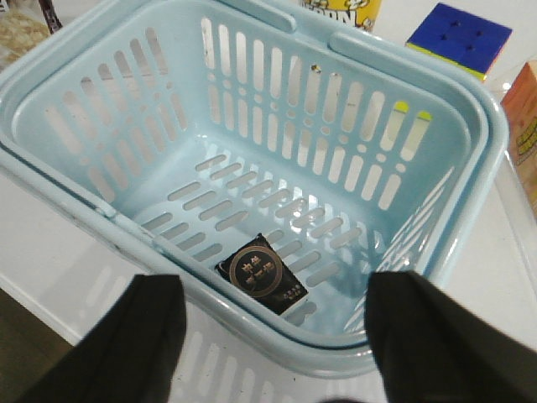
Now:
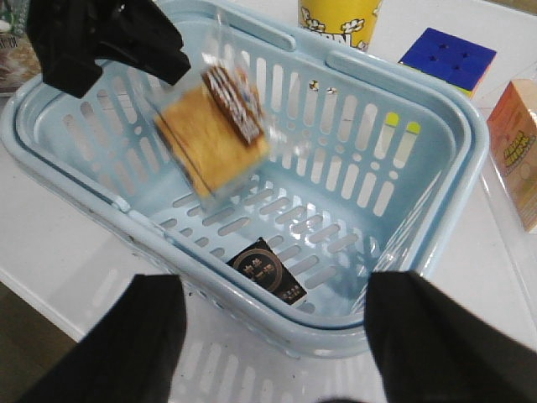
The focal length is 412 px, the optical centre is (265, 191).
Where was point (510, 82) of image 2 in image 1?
[526, 64]
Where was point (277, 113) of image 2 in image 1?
[276, 100]
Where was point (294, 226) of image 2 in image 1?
[295, 219]
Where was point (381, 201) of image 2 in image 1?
[387, 195]
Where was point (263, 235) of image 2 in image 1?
[262, 230]
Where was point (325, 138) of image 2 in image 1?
[327, 128]
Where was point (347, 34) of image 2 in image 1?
[352, 10]
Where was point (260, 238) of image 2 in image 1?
[259, 235]
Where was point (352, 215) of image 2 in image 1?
[356, 208]
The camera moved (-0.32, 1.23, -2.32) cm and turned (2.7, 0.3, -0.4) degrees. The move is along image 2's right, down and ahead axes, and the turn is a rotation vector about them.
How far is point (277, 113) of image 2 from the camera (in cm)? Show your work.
In image 1: (276, 100)
Lens distortion: small
Without the rotation = (276, 100) rotated by (-2.7, -0.3, 0.4) degrees = (274, 120)
Parallax in y = 120 - 113 = 7 px, too small to triangulate
Depth by eye ≈ 42.1 cm
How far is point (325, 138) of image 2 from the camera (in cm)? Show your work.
In image 1: (327, 128)
Lens distortion: small
Without the rotation = (327, 128) rotated by (-2.7, -0.3, 0.4) degrees = (325, 148)
Parallax in y = 148 - 138 = 10 px
Pixels from centre = 148 - 191 = -43 px
Depth = (focal length * move down - pixels from centre * move ahead) / parallax = (412 * 1.23 - (-43) * (-2.32)) / 10 = (506.76 - 99.76) / 10 = 407 / 10 = 40.7 cm
